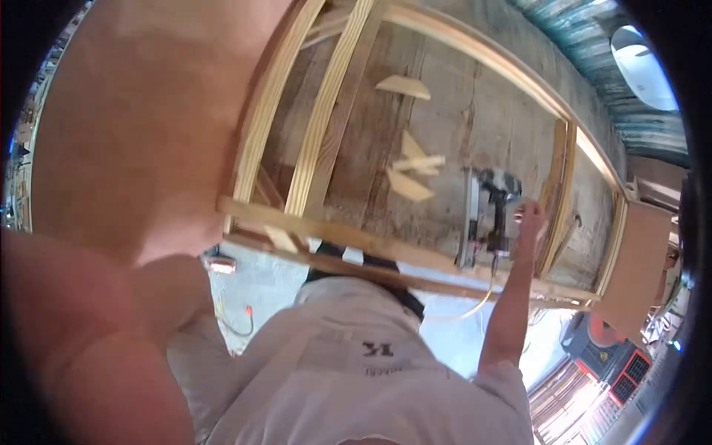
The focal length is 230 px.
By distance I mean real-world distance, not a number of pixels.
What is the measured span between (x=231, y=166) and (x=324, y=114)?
0.246 metres

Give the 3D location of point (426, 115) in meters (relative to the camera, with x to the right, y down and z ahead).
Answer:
(0.209, -0.309, 0.542)

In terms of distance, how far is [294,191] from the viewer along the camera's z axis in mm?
470

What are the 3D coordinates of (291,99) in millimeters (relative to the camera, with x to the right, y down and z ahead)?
(-155, -341, 518)

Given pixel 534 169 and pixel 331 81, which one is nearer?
pixel 331 81

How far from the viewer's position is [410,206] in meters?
0.595

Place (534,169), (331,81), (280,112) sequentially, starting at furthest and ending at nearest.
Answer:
(534,169), (280,112), (331,81)

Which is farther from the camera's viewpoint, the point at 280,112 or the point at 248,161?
the point at 280,112

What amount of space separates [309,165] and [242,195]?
16.4 centimetres

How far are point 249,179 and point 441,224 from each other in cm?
51.2

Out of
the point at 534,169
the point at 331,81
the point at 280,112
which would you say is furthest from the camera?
the point at 534,169

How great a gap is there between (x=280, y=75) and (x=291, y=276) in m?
1.285

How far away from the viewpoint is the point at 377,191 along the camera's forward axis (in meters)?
0.582

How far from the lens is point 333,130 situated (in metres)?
0.446

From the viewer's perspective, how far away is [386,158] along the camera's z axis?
564 mm

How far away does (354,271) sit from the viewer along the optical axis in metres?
0.563

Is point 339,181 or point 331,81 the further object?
point 339,181

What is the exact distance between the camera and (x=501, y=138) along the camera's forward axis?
1.863 ft

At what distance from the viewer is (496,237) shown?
0.514 m

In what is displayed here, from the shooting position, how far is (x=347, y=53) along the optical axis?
15.98 inches

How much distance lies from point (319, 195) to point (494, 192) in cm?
46.8

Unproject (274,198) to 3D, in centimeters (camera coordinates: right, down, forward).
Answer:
(-18.9, -7.7, 54.6)

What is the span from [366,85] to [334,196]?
317 mm
